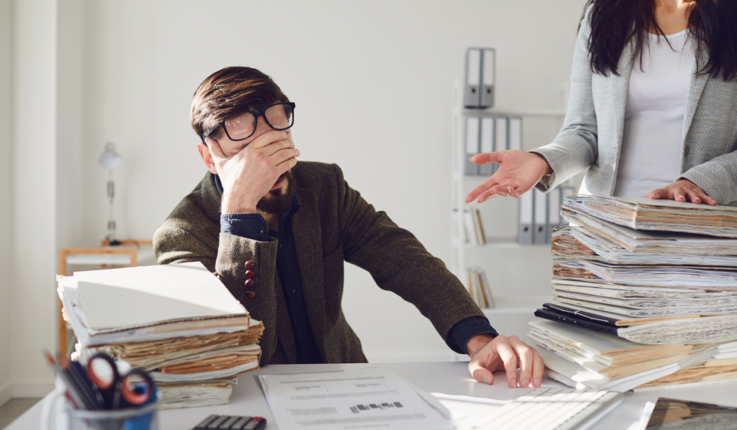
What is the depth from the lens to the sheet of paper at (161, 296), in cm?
66.8
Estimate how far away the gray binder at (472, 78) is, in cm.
277.0
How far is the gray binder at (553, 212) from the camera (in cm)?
281.8
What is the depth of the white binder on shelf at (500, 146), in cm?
282.2
